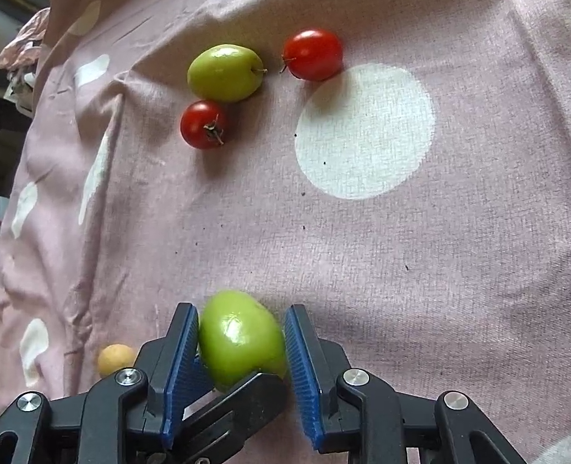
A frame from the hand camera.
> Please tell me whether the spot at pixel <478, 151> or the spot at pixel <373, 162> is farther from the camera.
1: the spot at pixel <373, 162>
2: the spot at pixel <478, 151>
1
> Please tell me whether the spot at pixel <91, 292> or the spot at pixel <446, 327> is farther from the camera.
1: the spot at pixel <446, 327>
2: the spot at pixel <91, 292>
2
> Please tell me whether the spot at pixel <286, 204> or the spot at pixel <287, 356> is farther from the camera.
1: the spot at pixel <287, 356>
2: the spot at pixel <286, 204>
2
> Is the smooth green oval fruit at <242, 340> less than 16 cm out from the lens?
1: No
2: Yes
2
